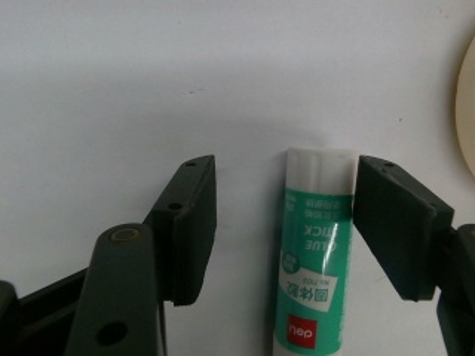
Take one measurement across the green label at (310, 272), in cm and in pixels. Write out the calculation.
Actual span ≈ 2.3 cm
Edge pixels: (279, 270), (346, 275)
Span in the image = √((346 − 279)² + (275 − 270)²) = 67 px
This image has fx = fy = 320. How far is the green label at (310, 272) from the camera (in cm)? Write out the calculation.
Depth = focal length × actual span / span in the image = 320 × 2.3 / 67 = 11.0 cm
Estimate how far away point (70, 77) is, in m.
0.099
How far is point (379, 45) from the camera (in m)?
0.129
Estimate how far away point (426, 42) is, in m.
0.135
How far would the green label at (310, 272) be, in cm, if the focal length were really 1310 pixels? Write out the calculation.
Depth = focal length × actual span / span in the image = 1310 × 2.3 / 67 = 45.0 cm
